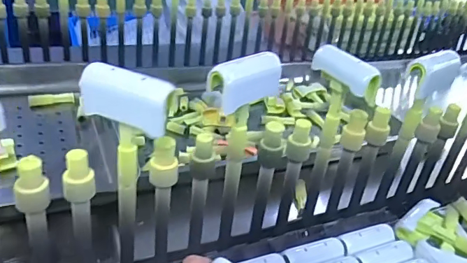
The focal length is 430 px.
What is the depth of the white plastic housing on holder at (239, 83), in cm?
39.2
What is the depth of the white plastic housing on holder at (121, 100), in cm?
33.7
